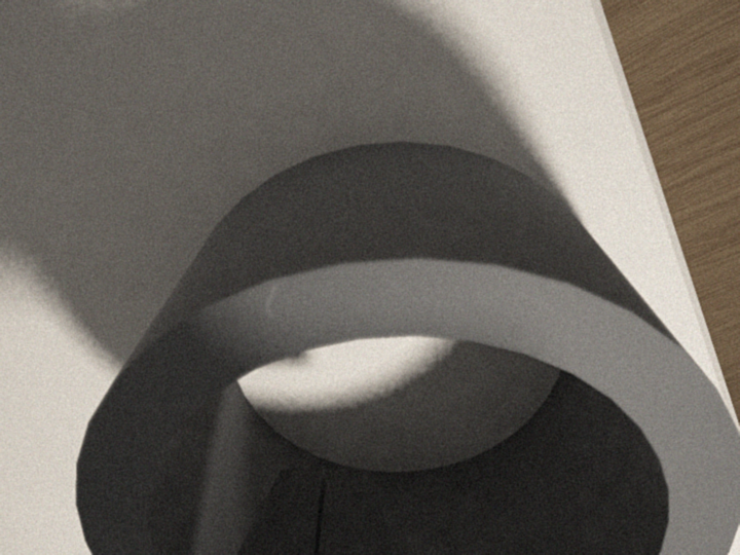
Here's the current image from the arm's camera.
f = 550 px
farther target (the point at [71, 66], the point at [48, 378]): point at [48, 378]
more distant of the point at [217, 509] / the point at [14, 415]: point at [14, 415]
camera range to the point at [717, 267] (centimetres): 116.3
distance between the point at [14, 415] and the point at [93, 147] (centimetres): 7.6
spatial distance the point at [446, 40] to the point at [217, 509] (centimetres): 9.5
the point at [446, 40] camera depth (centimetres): 9.2
